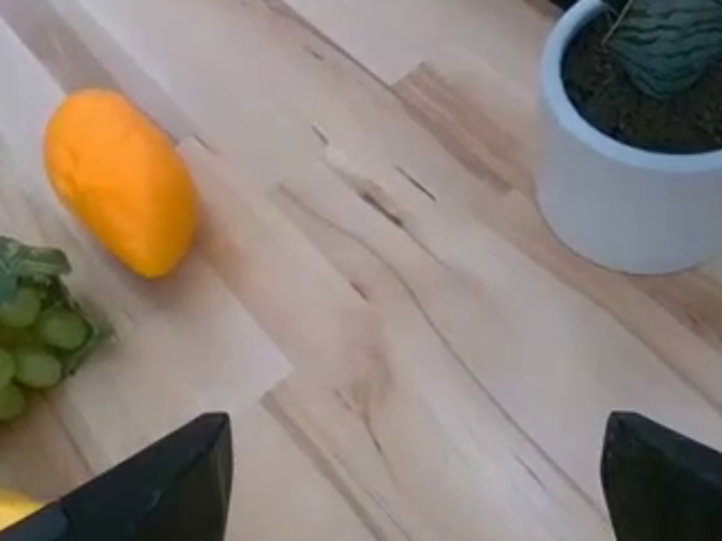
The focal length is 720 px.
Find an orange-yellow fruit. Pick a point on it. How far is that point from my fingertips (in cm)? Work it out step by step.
Where the fingertips would meet: pixel (424, 446), depth: about 10.9 cm
Orange-yellow fruit: pixel (118, 173), depth: about 31.6 cm
Forward = object depth - fingertip depth = 31.6 - 10.9 = 20.7 cm
Right of the fingertips: about -11.5 cm
Down from the fingertips: about -8.5 cm
Total distance = sqrt(forward^2 + right^2 + down^2) = sqrt(20.7^2 + (-11.5)^2 + (-8.5)^2) = 25.2 cm
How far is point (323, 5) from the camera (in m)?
0.408
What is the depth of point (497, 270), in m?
0.315
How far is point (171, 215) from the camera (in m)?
0.318
